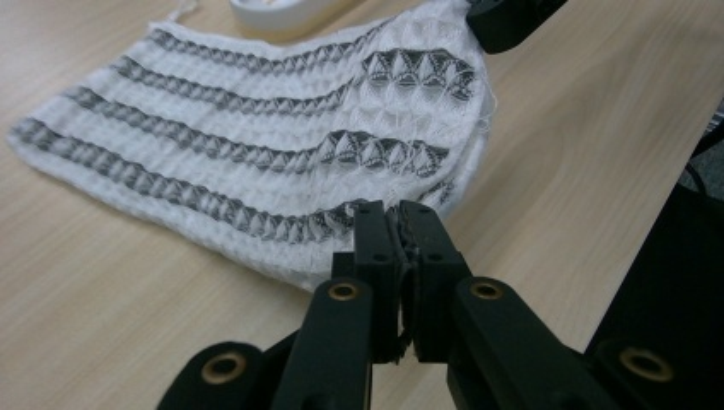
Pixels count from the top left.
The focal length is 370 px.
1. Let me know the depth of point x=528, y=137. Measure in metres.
Point x=528, y=137 sits about 0.211 m away.
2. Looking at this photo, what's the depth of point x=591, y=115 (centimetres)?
Approximately 21.7 cm.
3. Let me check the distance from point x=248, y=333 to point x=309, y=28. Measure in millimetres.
About 211 mm apart.
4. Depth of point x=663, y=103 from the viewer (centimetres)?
The camera is 21.9 cm from point x=663, y=103.
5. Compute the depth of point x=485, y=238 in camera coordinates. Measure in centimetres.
It's 18.1 cm away.
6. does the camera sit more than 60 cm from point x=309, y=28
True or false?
false
